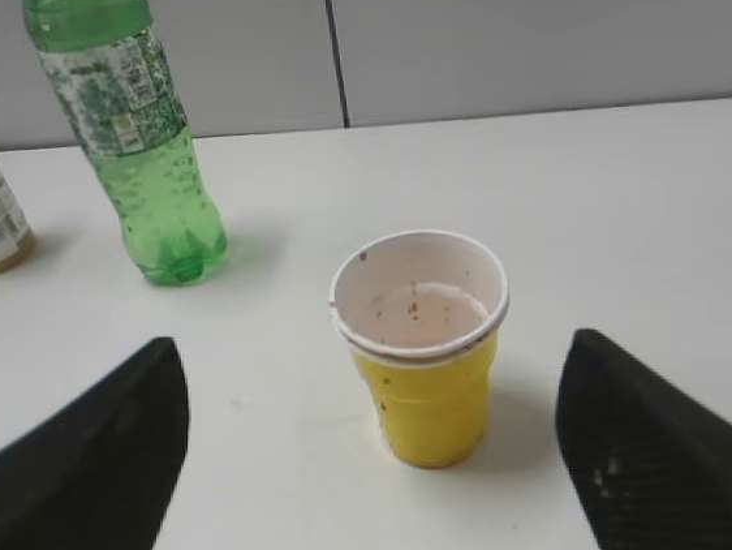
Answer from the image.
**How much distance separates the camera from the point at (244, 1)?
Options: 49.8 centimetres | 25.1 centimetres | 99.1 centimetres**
49.8 centimetres

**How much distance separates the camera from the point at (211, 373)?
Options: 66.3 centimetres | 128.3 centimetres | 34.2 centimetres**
34.2 centimetres

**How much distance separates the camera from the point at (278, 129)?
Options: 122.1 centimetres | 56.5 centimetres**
56.5 centimetres

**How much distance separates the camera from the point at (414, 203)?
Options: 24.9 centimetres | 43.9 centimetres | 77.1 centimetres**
43.9 centimetres

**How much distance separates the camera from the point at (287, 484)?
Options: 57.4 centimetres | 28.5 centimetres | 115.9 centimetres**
28.5 centimetres

